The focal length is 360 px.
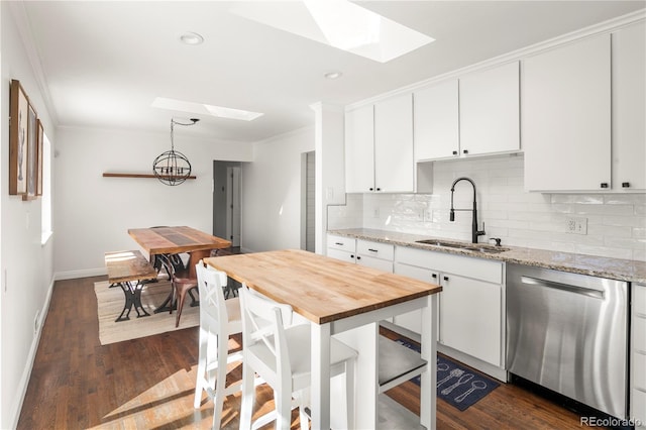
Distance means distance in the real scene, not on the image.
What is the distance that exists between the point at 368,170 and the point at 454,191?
0.97m

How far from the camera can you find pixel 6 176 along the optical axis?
1.91m

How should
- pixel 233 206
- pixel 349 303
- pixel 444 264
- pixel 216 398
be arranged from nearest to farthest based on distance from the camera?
pixel 349 303, pixel 216 398, pixel 444 264, pixel 233 206

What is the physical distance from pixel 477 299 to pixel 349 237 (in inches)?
59.5

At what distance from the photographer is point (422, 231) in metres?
3.71

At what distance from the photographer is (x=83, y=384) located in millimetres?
2457

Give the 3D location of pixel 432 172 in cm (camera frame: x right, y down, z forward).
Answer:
(110, -43, 359)

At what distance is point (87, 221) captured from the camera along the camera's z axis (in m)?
5.68

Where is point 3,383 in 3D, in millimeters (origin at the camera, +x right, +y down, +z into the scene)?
(-1586, 835, 1774)

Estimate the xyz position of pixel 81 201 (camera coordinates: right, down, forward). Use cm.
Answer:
(-380, -21, 562)

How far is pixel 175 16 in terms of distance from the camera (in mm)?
2162

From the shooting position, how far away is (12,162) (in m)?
1.92

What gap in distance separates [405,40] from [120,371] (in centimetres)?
323

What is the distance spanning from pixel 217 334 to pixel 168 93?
2.83m

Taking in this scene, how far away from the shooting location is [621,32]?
7.04 ft

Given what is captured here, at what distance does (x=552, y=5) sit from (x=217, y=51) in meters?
2.19

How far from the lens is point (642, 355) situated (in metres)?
1.84

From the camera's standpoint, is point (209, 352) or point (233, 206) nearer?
point (209, 352)

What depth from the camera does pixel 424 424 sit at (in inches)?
69.3

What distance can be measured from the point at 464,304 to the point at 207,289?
6.06 feet

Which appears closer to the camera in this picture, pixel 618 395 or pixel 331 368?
pixel 331 368

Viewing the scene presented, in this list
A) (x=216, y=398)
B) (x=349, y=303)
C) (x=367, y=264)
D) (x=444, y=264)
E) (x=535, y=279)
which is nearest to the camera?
(x=349, y=303)

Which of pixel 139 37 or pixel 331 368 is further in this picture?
pixel 139 37
